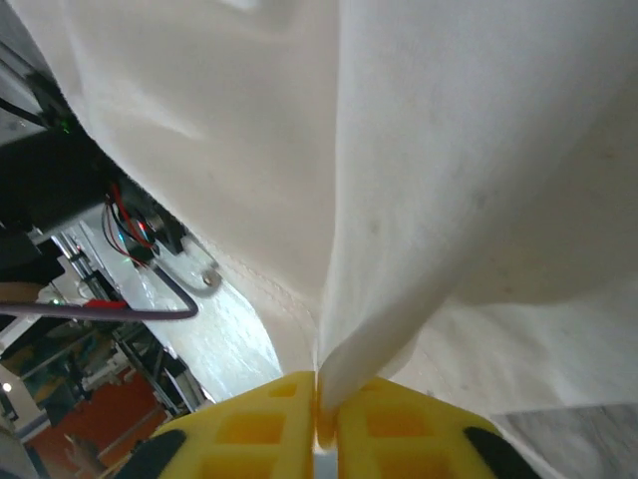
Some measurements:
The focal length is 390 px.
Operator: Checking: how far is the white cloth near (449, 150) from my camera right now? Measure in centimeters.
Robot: Somewhere near 8.0 cm.
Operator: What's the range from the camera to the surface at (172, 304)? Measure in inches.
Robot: 17.1 in, roughly.
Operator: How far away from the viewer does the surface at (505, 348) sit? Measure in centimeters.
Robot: Around 10.3 cm.
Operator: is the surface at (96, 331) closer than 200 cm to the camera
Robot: No.
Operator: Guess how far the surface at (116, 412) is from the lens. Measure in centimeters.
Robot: Depth: 289.9 cm.
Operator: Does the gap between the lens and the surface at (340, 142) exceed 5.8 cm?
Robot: Yes.
